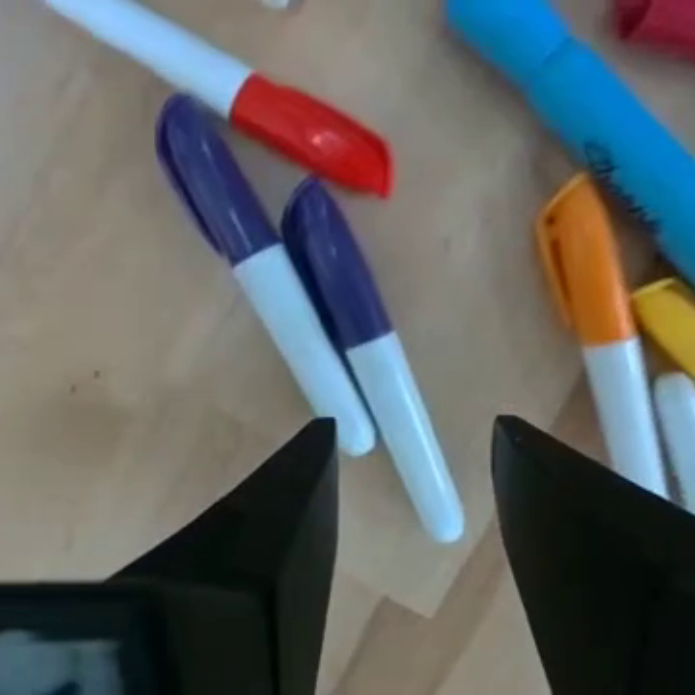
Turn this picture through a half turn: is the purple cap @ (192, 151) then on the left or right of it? right
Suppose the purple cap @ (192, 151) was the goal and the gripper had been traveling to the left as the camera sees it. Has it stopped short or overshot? stopped short
